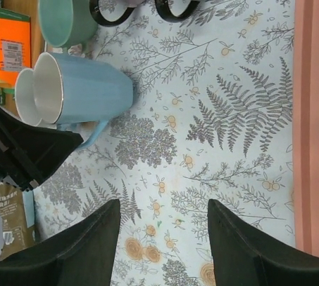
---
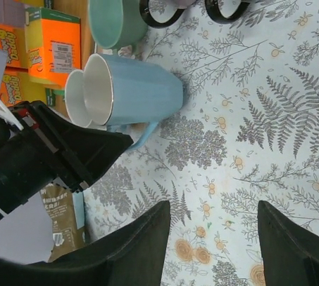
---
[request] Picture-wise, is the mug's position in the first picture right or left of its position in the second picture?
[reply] Left
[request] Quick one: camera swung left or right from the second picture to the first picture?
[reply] Right
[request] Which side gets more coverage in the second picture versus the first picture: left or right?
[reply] Left
